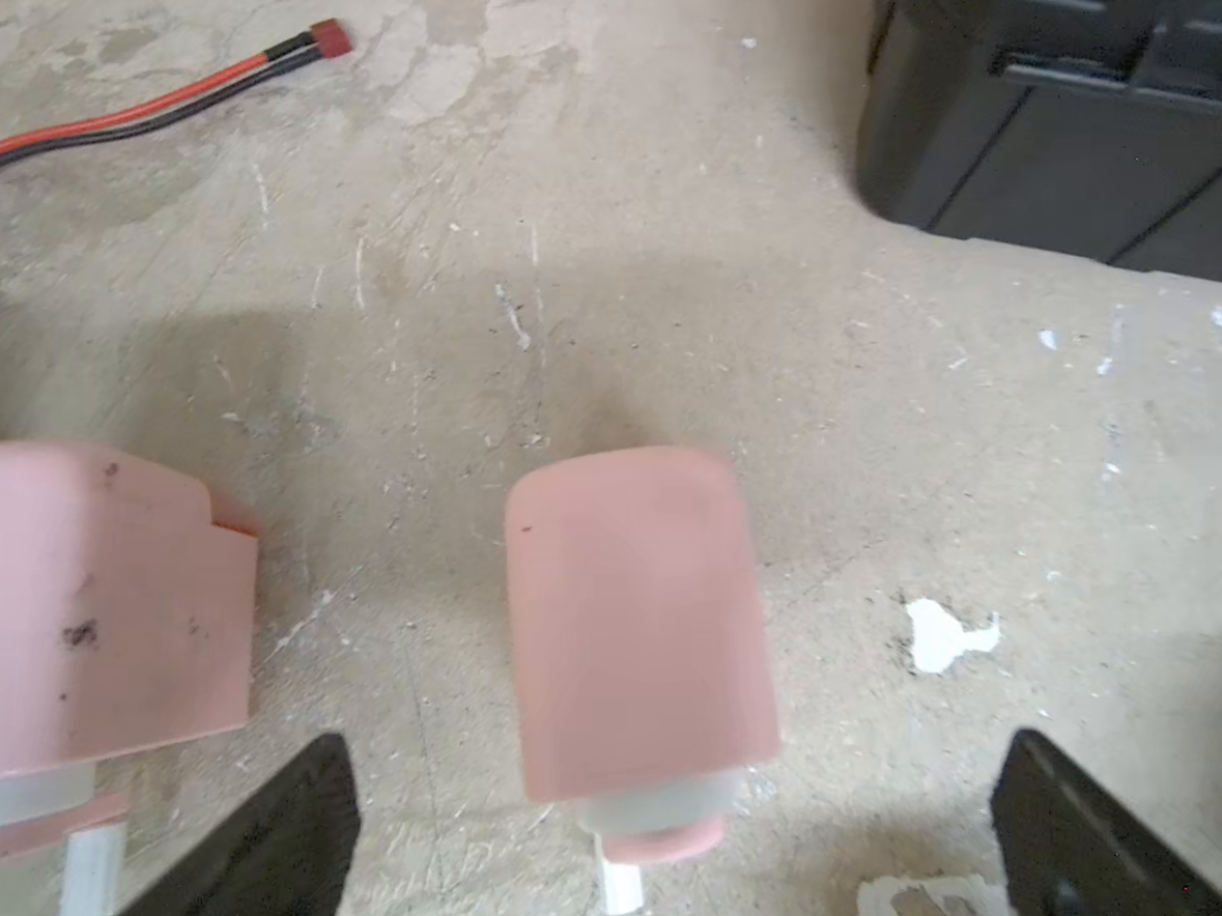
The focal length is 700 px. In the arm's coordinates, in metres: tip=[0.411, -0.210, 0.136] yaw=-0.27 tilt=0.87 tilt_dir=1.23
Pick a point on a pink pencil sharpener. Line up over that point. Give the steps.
Pink pencil sharpener: pixel (633, 633)
Going straight down, the gripper lands at: (669, 748)
Gap right in the image ≈ -0.008 m
Gap up in the image ≈ 0.020 m
Image right, in the arm's axes = (cos(yaw), sin(yaw)) = (cos(-0.27), sin(-0.27)) = (0.964, -0.267)
Image up, in the arm's axes = (-sin(yaw), cos(yaw)) = (0.267, 0.964)
Move = gap right × image right + gap up × image up = -0.008 × (0.964, -0.267) + 0.020 × (0.267, 0.964) = (-0.002, 0.021) m
Goal = tip + move = (0.411, -0.210) + (-0.002, 0.021) = (0.409, -0.189) m
Distance to move = √((-0.002)² + 0.021²) = 0.021 m
Lined up already (within 0.02 m)? 0.021 ≥ 0.02, so no
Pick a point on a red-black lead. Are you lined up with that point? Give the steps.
Red-black lead: pixel (88, 133)
Going straight down, the gripper lands at: (669, 748)
Gap right in the image ≈ -0.205 m
Gap up in the image ≈ 0.184 m
Image right, in the arm's axes = (cos(yaw), sin(yaw)) = (cos(-0.27), sin(-0.27)) = (0.964, -0.267)
Image up, in the arm's axes = (-sin(yaw), cos(yaw)) = (0.267, 0.964)
Move = gap right × image right + gap up × image up = -0.205 × (0.964, -0.267) + 0.184 × (0.267, 0.964) = (-0.148, 0.232) m
Goal = tip + move = (0.411, -0.210) + (-0.148, 0.232) = (0.263, 0.022) m
Distance to move = √((-0.148)² + 0.232²) = 0.275 m
Lined up (within 0.02 m)? 0.275 ≥ 0.02, so no
